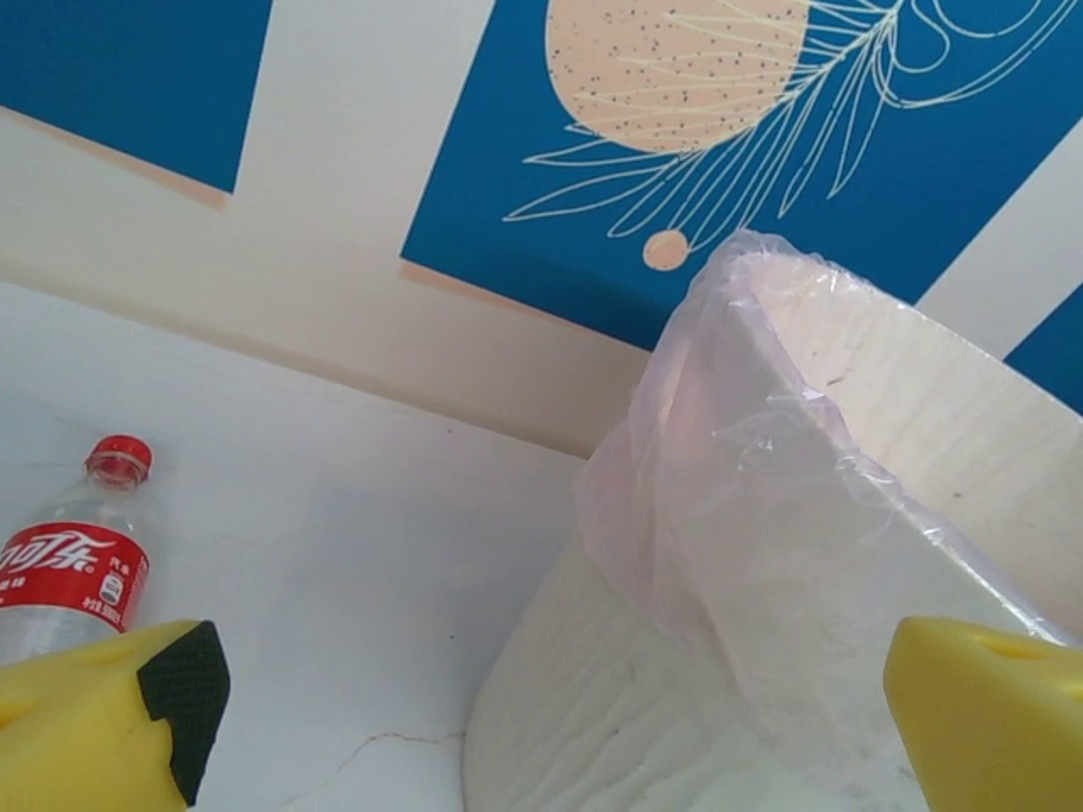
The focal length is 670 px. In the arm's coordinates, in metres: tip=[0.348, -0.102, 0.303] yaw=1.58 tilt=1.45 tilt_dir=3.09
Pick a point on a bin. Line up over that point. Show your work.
Bin: pixel (813, 508)
Where the gripper would land: below the picture
Gap right in the picture ≈ 0.078 m
Gap up in the picture ≈ 0.069 m
Picture right, in the arm's axes = (cos(yaw), sin(yaw)) = (cos(1.58), sin(1.58)) = (-0.009, 1.000)
Picture up, in the arm's axes = (-sin(yaw), cos(yaw)) = (-1.000, -0.009)
Move = gap right · picture right + gap up · picture up = 0.078 · (-0.009, 1.000) + 0.069 · (-1.000, -0.009) = (-0.070, 0.077) m
Goal = tip + move = (0.348, -0.102) + (-0.070, 0.077) = (0.278, -0.025) m
Distance to move = √((-0.070)² + 0.077²) = 0.104 m
Lined up before moving (within 0.02 m)? 0.104 ≥ 0.02, so no
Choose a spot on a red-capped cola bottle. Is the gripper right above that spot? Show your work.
Red-capped cola bottle: pixel (68, 567)
Where the gripper would land: below the picture
Gap right in the picture ≈ -0.130 m
Gap up in the picture ≈ 0.146 m
Picture right, in the arm's axes = (cos(yaw), sin(yaw)) = (cos(1.58), sin(1.58)) = (-0.009, 1.000)
Picture up, in the arm's axes = (-sin(yaw), cos(yaw)) = (-1.000, -0.009)
Move = gap right · picture right + gap up · picture up = -0.130 · (-0.009, 1.000) + 0.146 · (-1.000, -0.009) = (-0.145, -0.131) m
Goal = tip + move = (0.348, -0.102) + (-0.145, -0.131) = (0.203, -0.233) m
Distance to move = √((-0.145)² + (-0.131)²) = 0.195 m
Lined up (within 0.02 m)? 0.195 ≥ 0.02, so no
